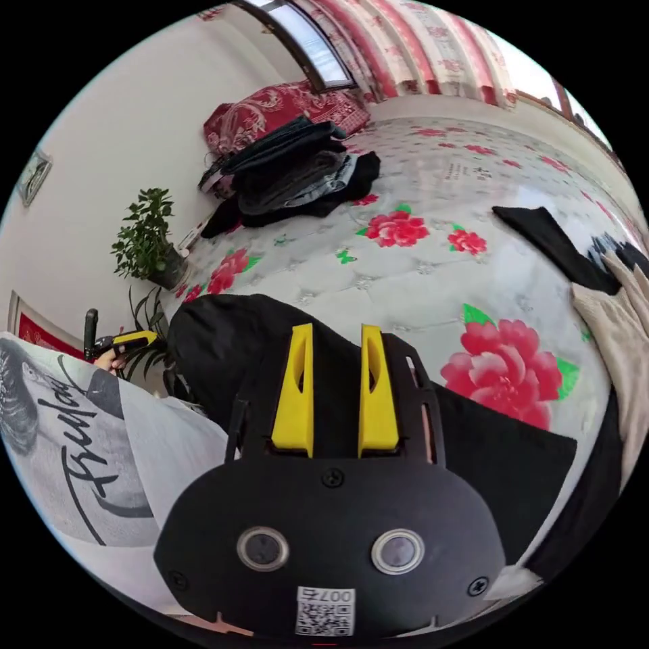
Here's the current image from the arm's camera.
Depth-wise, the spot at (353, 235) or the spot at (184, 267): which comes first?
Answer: The spot at (353, 235).
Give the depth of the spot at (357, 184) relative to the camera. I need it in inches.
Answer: About 22.9 in.
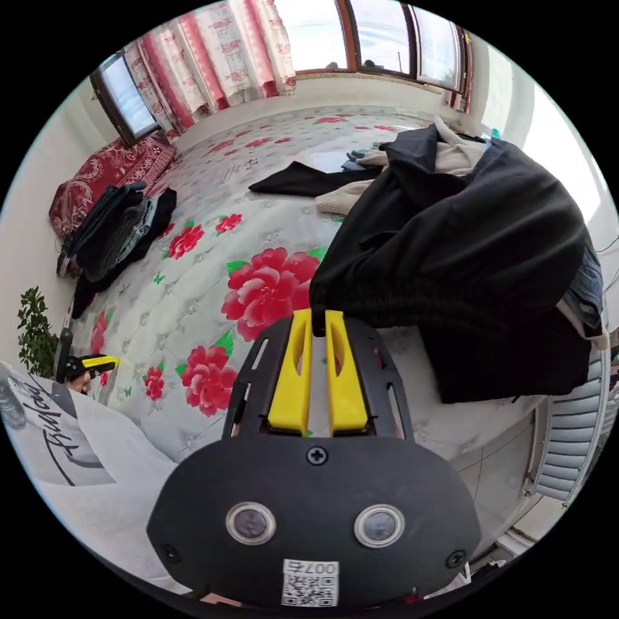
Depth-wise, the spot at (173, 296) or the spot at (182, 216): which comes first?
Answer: The spot at (173, 296).
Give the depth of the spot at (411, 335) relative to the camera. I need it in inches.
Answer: About 13.4 in.
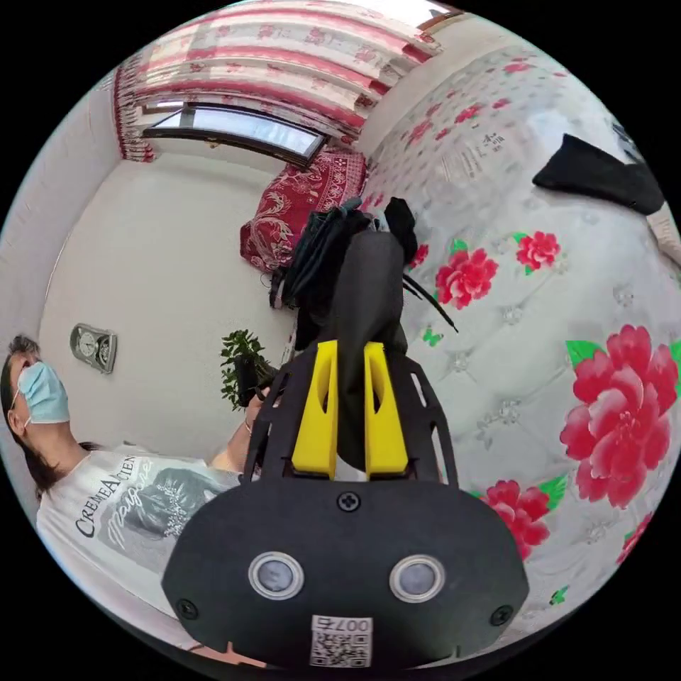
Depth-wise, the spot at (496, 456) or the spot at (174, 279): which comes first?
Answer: The spot at (496, 456).
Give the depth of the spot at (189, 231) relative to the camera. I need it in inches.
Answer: About 55.1 in.
